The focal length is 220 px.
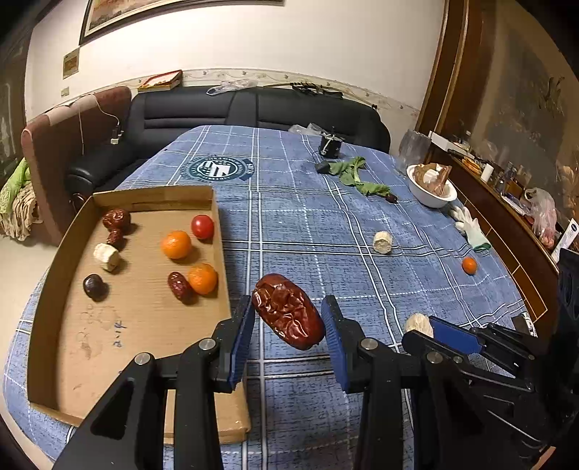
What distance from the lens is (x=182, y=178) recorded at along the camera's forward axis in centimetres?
37.8

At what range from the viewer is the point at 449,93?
803 mm

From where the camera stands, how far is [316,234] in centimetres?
32.0

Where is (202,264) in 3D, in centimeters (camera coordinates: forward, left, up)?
(21.2, 8.7, -2.2)

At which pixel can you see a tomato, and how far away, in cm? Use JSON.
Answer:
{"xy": [202, 226], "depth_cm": 25.5}

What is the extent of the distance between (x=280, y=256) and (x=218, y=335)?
0.638 ft

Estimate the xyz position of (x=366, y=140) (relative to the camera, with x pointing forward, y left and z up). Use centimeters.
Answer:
(126.2, -49.8, 65.9)

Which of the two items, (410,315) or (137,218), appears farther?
(137,218)

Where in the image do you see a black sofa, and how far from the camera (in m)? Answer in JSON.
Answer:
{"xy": [253, 112], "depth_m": 1.174}

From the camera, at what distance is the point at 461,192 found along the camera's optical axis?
2.529ft

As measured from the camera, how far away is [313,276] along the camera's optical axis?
261mm

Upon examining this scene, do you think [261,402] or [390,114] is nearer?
[261,402]

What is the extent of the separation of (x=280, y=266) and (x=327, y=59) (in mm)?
1576

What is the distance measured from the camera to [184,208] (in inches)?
11.89

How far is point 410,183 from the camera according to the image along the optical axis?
18.68 inches

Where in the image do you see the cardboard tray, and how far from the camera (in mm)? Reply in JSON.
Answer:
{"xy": [145, 325], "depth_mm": 167}

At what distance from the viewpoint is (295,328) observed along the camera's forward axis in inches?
3.96

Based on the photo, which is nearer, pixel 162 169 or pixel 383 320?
pixel 383 320

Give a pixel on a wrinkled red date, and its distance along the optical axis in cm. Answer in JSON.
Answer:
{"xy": [288, 316], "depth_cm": 10.4}

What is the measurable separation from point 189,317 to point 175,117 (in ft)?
4.754

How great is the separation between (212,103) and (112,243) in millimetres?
1284
